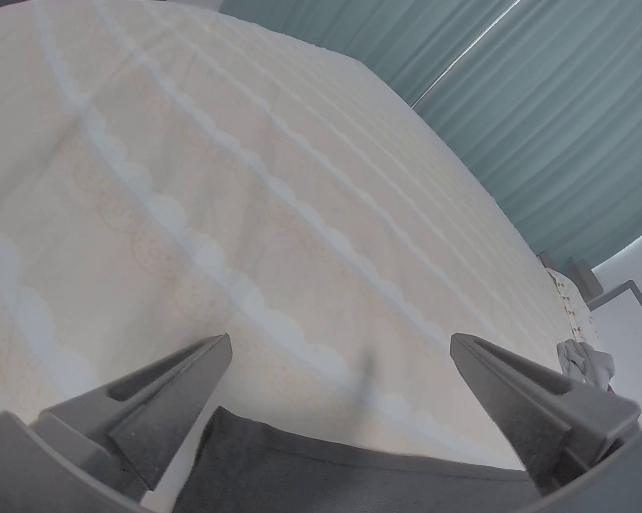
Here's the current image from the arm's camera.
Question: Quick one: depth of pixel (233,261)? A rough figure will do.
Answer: It's 0.13 metres away.

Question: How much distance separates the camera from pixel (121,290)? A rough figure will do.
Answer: I'd say 0.09 metres.

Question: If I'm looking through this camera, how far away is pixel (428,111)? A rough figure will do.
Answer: It's about 1.12 metres away.

